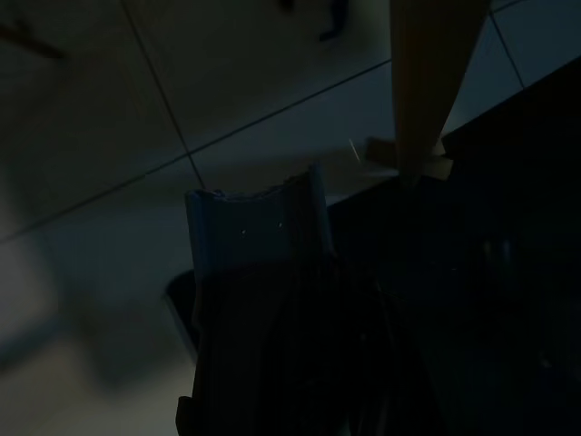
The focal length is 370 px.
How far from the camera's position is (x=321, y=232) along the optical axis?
134 millimetres

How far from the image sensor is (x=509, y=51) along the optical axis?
0.626 meters

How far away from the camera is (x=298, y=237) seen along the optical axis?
0.431 ft

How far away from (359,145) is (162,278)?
0.446 metres

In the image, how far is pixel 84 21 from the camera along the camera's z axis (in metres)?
0.753

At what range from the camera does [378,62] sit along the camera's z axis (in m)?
0.647

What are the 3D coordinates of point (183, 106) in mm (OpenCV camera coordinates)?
(-216, -205, 701)

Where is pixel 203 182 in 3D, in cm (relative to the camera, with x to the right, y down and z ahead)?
(-17.5, -5.9, 69.3)

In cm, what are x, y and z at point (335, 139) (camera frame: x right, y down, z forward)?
(7.1, -13.3, 66.1)

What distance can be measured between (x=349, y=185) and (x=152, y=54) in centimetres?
46.8

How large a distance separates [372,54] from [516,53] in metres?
0.245

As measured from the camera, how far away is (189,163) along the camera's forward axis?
0.694 meters

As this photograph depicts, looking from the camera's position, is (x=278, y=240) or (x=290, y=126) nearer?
(x=278, y=240)

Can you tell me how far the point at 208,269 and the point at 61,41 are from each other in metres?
0.878

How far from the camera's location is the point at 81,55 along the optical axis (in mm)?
755

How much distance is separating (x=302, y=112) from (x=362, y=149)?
0.423ft

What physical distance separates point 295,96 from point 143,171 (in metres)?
0.327

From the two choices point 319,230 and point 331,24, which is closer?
point 319,230

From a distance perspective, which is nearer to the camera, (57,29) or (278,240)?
(278,240)

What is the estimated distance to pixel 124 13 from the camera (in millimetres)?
732

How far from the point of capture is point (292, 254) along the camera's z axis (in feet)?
0.418
